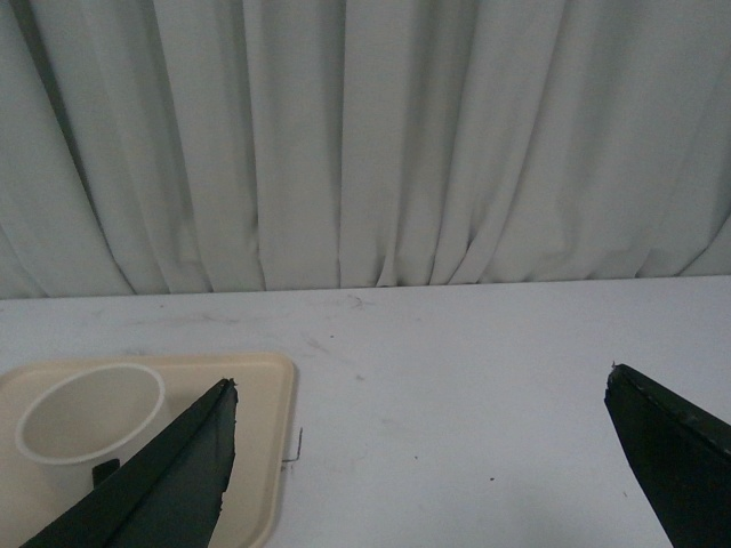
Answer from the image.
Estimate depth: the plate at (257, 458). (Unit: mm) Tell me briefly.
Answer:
It's 386 mm away.
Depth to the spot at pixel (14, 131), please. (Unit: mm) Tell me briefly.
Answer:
463 mm, roughly.
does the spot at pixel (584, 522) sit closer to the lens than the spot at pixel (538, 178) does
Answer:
yes
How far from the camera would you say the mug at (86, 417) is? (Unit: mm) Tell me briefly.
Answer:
I'd estimate 369 mm.
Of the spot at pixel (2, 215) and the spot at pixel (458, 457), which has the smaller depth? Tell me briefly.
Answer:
The nearer one is the spot at pixel (458, 457).
